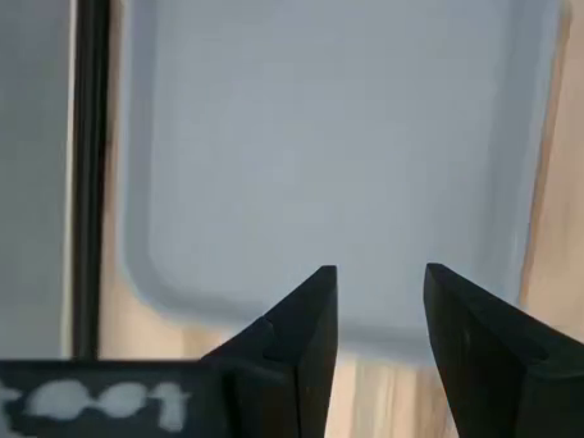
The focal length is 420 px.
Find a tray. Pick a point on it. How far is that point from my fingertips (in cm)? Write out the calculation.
Where the fingertips would meet: pixel (386, 284), depth ≈ 11.0 cm
Tray: pixel (334, 96), depth ≈ 34.4 cm
Ahead = object depth - fingertip depth = 34.4 - 11.0 = 23.4 cm
Right of the fingertips ≈ -2.1 cm
Down from the fingertips ≈ -11.5 cm
Straight-line distance = sqrt(ahead^2 + right^2 + down^2) = sqrt(23.4^2 + (-2.1)^2 + (-11.5)^2) = 26.2 cm
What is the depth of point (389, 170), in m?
0.340
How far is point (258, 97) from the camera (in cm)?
35.8
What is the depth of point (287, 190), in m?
0.360
